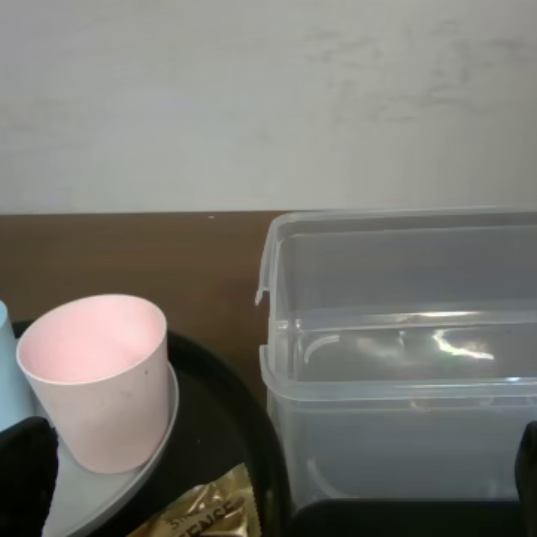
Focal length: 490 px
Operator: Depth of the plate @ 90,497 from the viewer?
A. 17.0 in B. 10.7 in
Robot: B.
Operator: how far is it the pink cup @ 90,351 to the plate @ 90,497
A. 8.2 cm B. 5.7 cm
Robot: A.
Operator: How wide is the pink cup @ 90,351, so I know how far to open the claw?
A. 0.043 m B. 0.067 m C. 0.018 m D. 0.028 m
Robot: B.
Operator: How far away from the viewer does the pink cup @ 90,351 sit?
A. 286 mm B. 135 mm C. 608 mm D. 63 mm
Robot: A.
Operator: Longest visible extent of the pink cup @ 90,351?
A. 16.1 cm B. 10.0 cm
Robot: B.
